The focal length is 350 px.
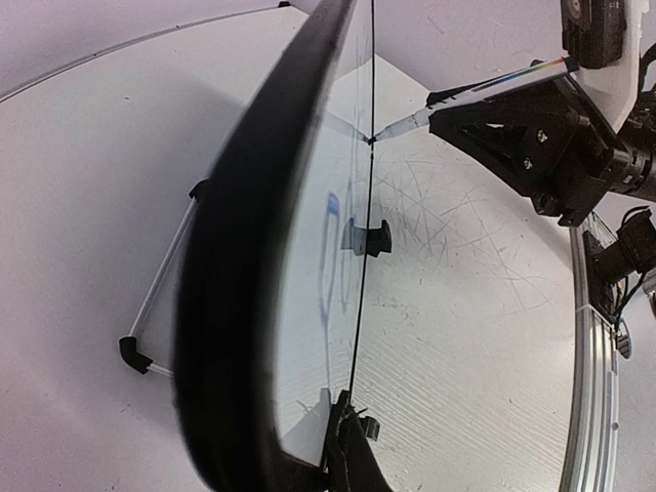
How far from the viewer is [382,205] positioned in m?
0.353

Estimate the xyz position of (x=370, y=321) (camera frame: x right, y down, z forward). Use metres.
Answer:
(0.041, 0.065, 0.270)

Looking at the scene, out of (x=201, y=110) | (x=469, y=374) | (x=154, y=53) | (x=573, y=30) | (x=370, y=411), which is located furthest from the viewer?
(x=154, y=53)

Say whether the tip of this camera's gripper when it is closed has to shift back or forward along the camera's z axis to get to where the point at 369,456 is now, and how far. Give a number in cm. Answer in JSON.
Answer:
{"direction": "back", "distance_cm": 2.8}

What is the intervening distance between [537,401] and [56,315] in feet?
1.411

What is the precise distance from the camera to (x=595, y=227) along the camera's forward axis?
1.901 ft

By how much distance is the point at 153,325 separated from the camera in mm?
205

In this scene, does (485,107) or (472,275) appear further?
(472,275)

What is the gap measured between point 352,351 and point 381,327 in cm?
3.4

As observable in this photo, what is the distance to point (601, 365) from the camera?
0.349 meters

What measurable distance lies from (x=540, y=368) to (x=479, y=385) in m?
0.110

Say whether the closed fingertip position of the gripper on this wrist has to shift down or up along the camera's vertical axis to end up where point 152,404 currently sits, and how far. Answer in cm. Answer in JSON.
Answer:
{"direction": "down", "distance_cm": 4.8}

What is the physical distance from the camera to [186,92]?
33.8 cm

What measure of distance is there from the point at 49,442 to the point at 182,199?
0.669ft

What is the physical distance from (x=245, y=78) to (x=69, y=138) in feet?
0.731

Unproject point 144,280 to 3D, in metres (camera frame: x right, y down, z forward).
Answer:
(-0.120, 0.028, 0.218)

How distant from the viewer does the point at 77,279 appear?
0.197 m

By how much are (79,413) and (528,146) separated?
12.17 inches

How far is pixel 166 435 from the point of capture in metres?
0.172

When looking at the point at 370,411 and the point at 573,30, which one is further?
the point at 370,411

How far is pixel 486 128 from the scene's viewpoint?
0.186 meters

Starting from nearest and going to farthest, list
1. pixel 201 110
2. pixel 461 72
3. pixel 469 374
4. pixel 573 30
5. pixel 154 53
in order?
pixel 573 30
pixel 469 374
pixel 201 110
pixel 154 53
pixel 461 72

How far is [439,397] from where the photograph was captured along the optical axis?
254 millimetres

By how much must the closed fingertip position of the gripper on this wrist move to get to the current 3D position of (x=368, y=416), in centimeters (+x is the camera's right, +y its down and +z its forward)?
(3.4, 7.2, 12.7)

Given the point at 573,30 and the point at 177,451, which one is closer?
the point at 573,30

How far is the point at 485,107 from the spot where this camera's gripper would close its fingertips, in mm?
170

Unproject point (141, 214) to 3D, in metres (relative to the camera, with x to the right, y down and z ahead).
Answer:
(-0.136, -0.019, 0.244)
